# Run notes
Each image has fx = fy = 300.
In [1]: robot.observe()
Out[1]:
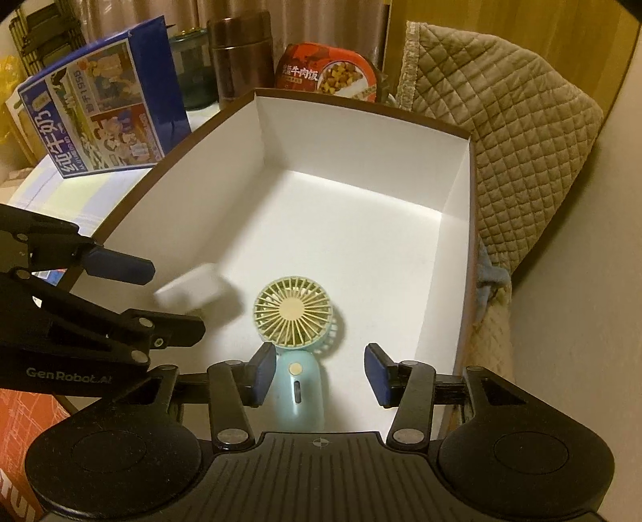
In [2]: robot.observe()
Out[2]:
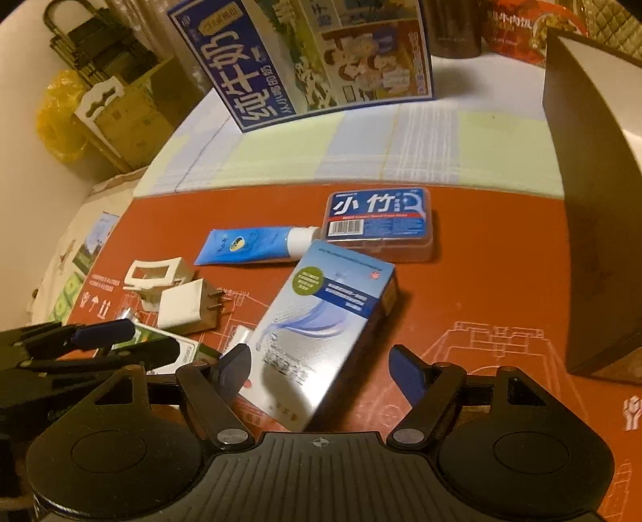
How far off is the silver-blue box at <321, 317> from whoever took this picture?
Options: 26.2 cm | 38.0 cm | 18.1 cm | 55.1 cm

18.1 cm

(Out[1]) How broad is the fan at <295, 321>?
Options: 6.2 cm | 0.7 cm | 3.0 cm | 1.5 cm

6.2 cm

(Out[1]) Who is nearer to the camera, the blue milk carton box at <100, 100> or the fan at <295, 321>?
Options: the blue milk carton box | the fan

the fan

